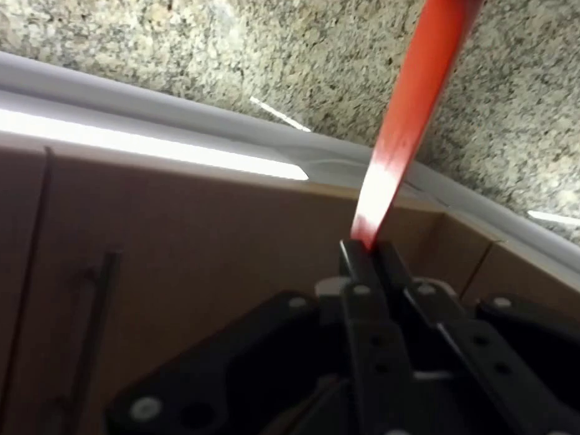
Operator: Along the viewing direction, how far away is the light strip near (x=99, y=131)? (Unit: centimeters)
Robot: 47 centimeters or so.
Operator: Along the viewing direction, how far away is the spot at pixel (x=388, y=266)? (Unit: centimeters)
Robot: 15 centimeters or so.
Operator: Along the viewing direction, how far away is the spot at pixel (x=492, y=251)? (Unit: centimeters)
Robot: 52 centimeters or so.
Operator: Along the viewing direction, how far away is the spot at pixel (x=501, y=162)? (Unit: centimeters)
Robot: 81 centimeters or so.
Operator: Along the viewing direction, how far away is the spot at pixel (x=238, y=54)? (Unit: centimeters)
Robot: 65 centimeters or so.
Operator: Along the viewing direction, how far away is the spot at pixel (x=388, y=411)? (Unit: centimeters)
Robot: 8 centimeters or so.
